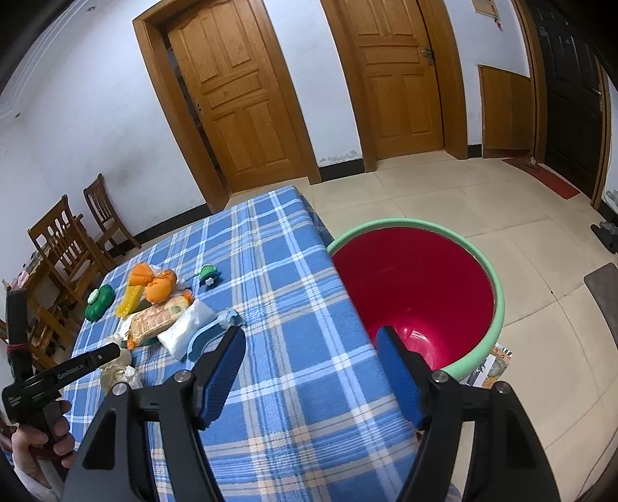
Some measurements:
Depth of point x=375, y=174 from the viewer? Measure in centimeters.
Depth: 167.6 cm.

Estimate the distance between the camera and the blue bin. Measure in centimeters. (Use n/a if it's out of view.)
n/a

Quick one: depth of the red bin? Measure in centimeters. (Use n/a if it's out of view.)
Somewhere near 39.1 cm.

